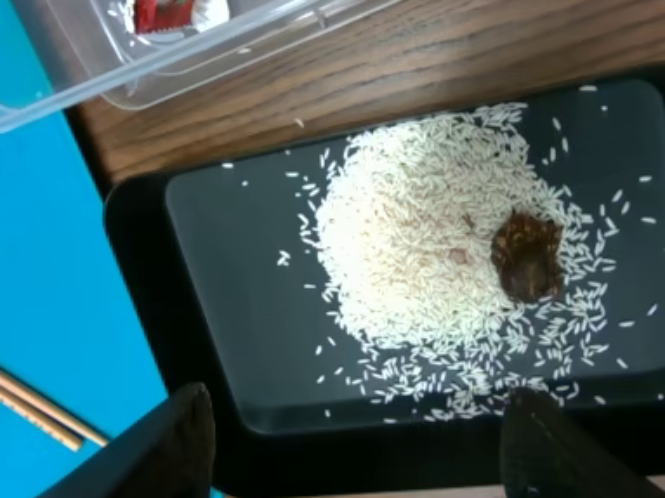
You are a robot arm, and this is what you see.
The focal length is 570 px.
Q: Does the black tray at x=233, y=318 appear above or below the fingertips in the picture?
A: above
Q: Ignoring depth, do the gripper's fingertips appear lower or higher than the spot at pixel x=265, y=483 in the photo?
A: higher
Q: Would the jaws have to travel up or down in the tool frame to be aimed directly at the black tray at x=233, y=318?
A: down
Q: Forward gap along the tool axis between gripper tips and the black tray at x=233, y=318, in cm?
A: 19.0 centimetres
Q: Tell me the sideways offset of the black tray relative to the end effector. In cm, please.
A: left 6.9 centimetres
